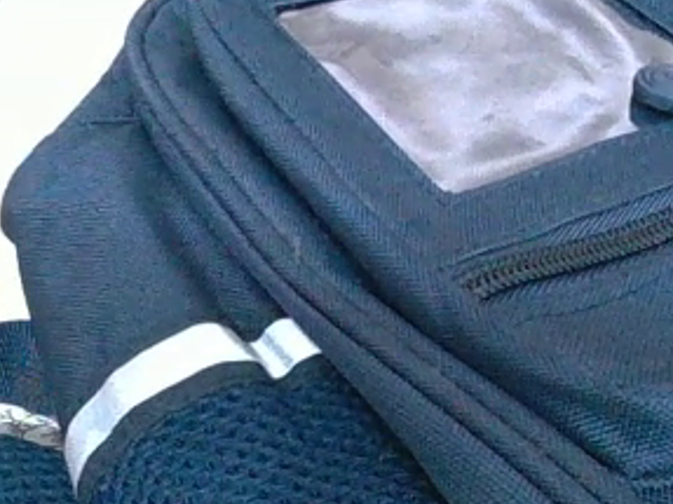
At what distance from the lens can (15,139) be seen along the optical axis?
298mm

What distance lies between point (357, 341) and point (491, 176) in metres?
0.048

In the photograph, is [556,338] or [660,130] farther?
[660,130]

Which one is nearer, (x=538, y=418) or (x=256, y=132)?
(x=538, y=418)

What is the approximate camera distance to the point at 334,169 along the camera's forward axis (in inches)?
7.01

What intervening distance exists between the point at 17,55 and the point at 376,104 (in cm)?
19.4

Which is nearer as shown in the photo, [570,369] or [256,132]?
[570,369]

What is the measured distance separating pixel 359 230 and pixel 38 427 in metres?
0.093

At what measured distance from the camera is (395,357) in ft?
0.479

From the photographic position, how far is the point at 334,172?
0.177m

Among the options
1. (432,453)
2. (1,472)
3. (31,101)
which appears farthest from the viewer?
(31,101)

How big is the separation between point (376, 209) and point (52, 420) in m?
0.093

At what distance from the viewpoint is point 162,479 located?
0.463ft

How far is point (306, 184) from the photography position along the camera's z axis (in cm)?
17.5

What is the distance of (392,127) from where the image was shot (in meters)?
0.191

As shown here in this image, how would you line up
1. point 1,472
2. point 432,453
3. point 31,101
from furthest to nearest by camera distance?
point 31,101
point 1,472
point 432,453

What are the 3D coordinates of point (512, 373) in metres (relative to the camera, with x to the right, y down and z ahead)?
(0.027, 0.019, 0.139)

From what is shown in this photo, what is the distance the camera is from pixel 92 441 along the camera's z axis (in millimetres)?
152

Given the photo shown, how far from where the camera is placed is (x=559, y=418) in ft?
0.440

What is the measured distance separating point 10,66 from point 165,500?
0.240 m

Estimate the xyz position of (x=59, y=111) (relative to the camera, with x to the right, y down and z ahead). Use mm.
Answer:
(-93, -47, 308)

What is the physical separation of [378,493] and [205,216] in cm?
7.2

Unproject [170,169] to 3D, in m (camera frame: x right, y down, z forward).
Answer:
(-0.035, -0.017, 0.195)
